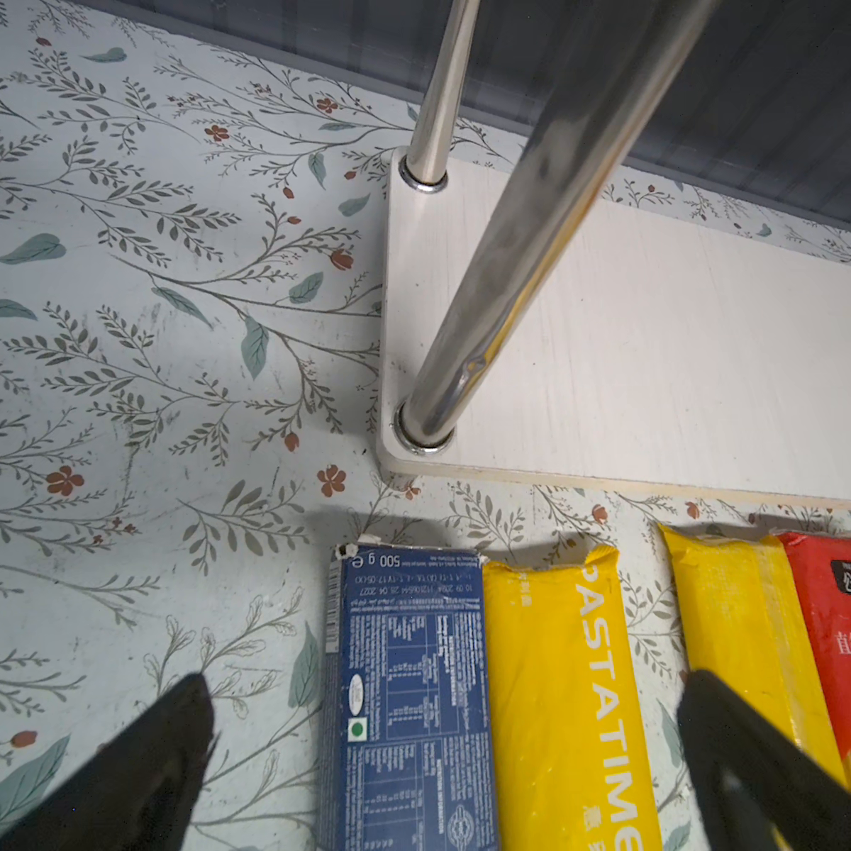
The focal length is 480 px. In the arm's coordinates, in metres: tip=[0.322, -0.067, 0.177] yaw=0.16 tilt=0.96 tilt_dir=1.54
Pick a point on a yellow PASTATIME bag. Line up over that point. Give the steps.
Yellow PASTATIME bag: pixel (575, 784)
Spot straight below the gripper: (358, 694)
Offset right in the picture ≈ 0.105 m
Offset up in the picture ≈ -0.036 m
Picture right, in the arm's axes = (cos(yaw), sin(yaw)) = (cos(0.16), sin(0.16)) = (0.987, 0.159)
Picture up, in the arm's axes = (-sin(yaw), cos(yaw)) = (-0.159, 0.987)
Move = offset right · picture right + offset up · picture up = 0.105 · (0.987, 0.159) + (-0.036) · (-0.159, 0.987) = (0.109, -0.019) m
New position = tip + move = (0.322, -0.067) + (0.109, -0.019) = (0.431, -0.086) m
Distance to move = √(0.109² + (-0.019)²) = 0.111 m
Already lined up (within 0.02 m)? 0.111 ≥ 0.02, so no
